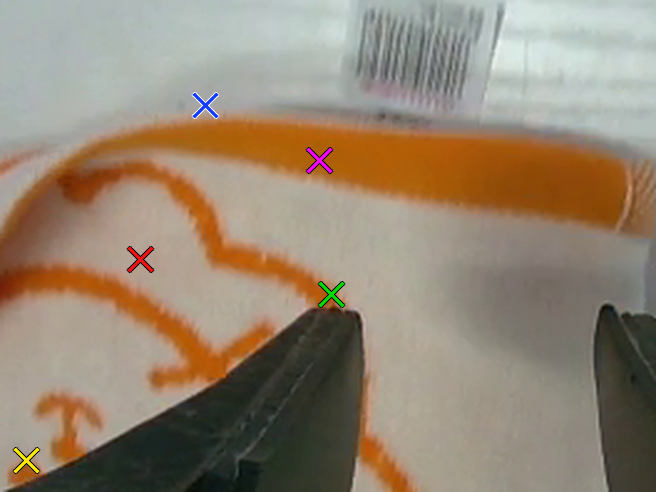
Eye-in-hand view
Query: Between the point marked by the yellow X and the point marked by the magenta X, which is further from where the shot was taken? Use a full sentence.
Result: Between the point marked by the magenta X and the point marked by the yellow X, the greater distance from the camera belongs to the point marked by the yellow X.
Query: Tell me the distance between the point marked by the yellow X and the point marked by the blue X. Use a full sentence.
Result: The actual distance between the point marked by the yellow X and the point marked by the blue X is close to 4.0 inches.
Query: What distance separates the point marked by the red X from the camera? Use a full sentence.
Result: The range from the camera to the point marked by the red X is 8.9 inches.
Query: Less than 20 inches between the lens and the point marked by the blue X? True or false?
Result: True
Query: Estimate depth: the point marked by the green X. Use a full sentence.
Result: The distance between the camera and the point marked by the green X comes out to 8.1 inches.
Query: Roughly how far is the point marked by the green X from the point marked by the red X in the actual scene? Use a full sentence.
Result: The vector from the point marked by the green X to the point marked by the red X has a length of 1.9 inches.
